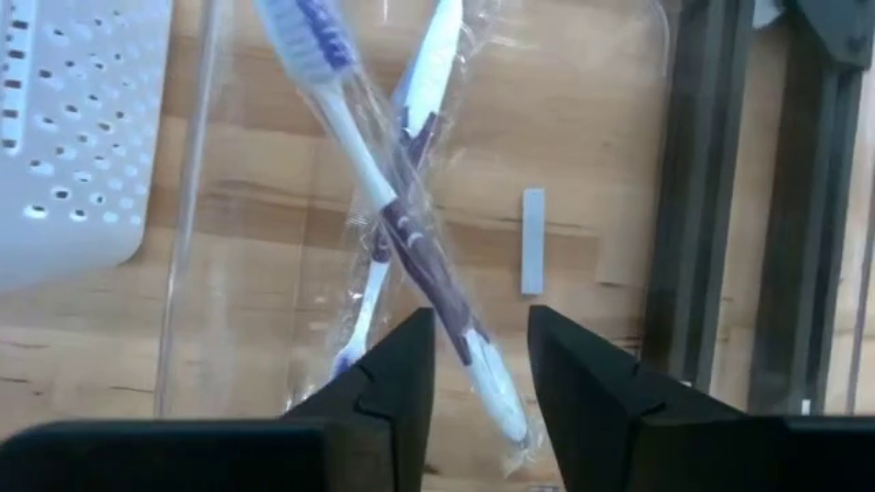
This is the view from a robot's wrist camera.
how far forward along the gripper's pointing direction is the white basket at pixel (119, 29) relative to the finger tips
About 54 millimetres
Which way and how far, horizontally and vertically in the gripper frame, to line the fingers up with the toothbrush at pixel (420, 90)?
Left 21 millimetres, up 52 millimetres
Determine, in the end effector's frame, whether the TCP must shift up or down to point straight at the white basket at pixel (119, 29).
Up
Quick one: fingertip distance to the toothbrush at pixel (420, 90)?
About 107 millimetres
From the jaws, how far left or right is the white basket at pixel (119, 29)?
Left 112 millimetres
